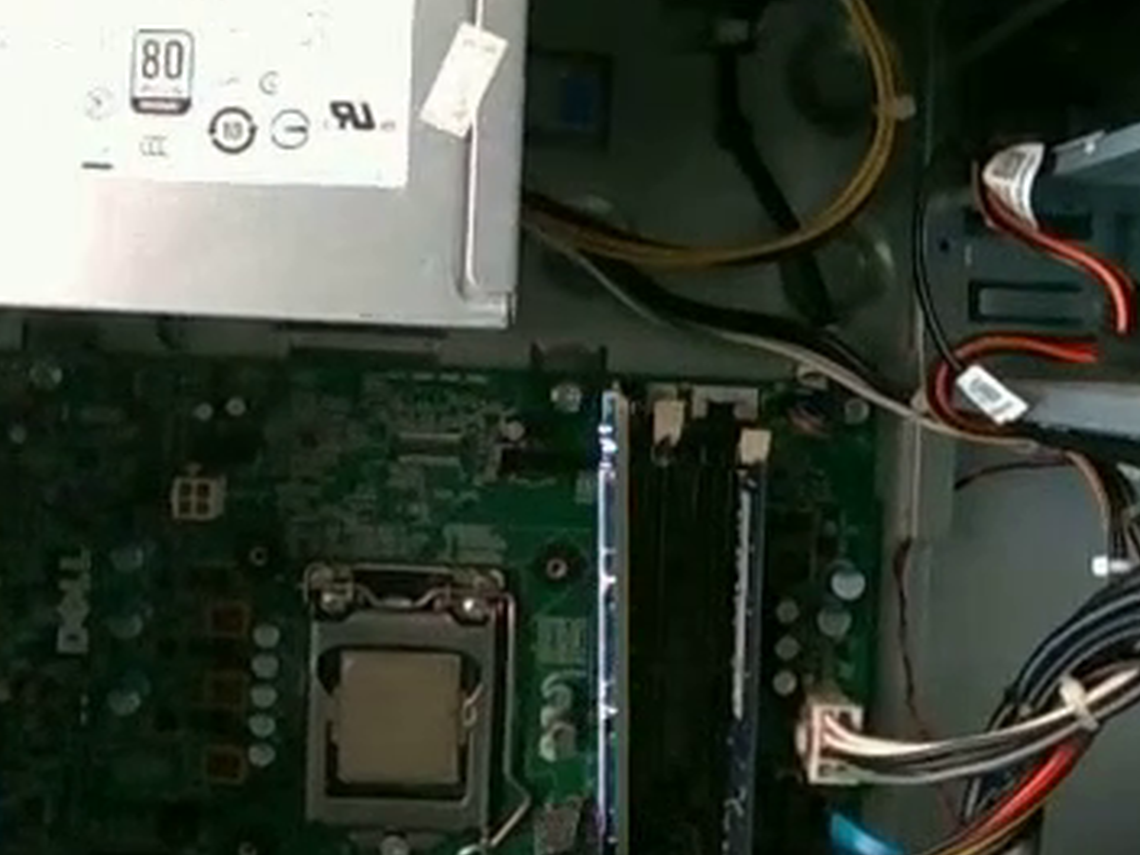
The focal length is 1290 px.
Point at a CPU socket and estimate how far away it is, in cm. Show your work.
Pixel: (406, 636)
Endpoints: (408, 568), (408, 830)
Size in pixels = 830 − 568 = 262 px
Actual size ≈ 6.5 cm
Depth = focal length × actual size ÷ size in pixels = 1290 × 6.5 ÷ 262 = 32.0 cm
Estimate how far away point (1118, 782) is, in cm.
34.8
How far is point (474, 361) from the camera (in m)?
0.330
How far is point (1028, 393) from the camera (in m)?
0.253
